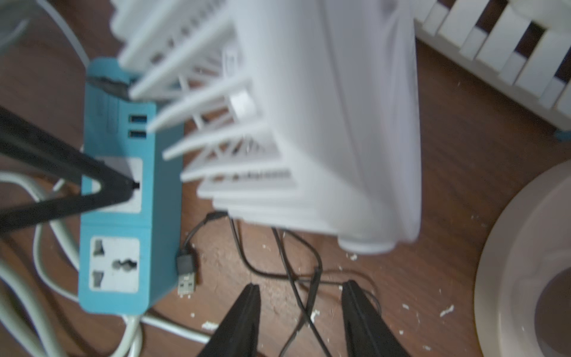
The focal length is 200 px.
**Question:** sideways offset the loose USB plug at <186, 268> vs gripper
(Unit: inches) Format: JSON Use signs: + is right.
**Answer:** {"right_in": -3.4}

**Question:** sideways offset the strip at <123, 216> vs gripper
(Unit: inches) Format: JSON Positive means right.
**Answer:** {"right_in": -4.5}

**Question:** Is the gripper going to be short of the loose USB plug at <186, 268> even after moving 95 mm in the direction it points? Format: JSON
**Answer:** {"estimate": false}

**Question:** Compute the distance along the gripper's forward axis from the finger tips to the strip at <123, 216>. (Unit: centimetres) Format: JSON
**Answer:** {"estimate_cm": 4.6}

